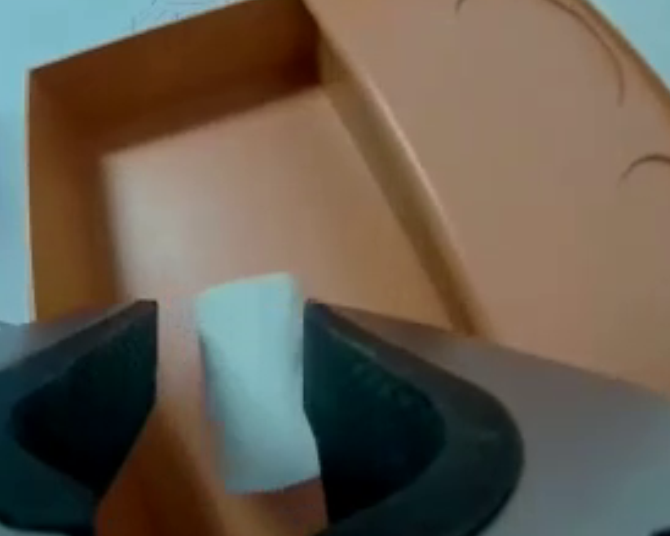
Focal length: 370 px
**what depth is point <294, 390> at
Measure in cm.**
11.8

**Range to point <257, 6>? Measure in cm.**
13.1

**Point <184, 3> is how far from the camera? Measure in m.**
0.193

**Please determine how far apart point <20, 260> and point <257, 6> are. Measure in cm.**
17.1

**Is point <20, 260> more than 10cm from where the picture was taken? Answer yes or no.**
Yes

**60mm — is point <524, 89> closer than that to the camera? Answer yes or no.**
No

